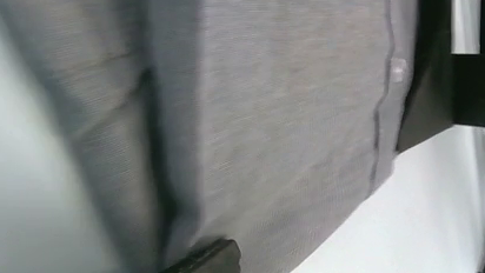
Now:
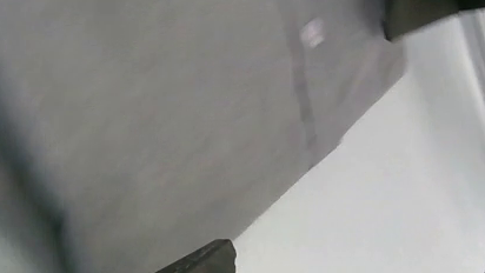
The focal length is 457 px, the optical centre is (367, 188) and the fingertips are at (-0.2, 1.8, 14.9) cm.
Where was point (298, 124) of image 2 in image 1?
[369, 154]
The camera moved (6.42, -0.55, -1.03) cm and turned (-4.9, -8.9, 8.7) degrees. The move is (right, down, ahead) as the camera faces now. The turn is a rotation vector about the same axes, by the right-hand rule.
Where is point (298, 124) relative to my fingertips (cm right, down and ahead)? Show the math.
Match in image 1: (369, 154)
Lens distortion: small
Corrected for the turn = (369, 154) rotated by (4.9, 8.9, -8.7) degrees = (432, 108)
Disparity in x = 432 - 298 = 134 px
Pixels from centre = 432 - 367 = 65 px
Depth = (focal length × move right - pixels from centre × move ahead) / disparity = (457 × 6.42 - 65 × (-1.03)) / 134 = (2933.94 - (-66.95)) / 134 = 3000.89 / 134 = 22.4 cm
Right of the camera = (x - centre x) × depth / focal length = (298 - 367) × 22.4 / 457 = -3.4 cm
Down from the camera = (y - centre y) × depth / focal length = (124 - 188) × 22.4 / 457 = -3.1 cm
From the fingertips = (right, down, depth) - fingertips = (-3.4, -3.1, 22.4) - (-0.2, 1.8, 14.9) = (-3.2, -4.9, 7.5) cm
Between the fingers? no
